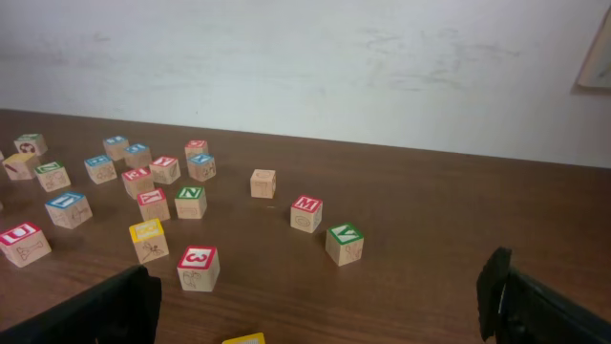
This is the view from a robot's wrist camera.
How far is the block near 198,264 in front of your fingers, counting only the gripper's forward direction? Use a full sentence.
Answer:
The axial distance from the jaws to the block near 198,264 is 6.1 inches.
From the wrist camera view, how far is the cube near 345,237 from the fingertips? Use a full sentence.
Answer:
The gap between the jaw tips and the cube near 345,237 is about 9.5 inches.
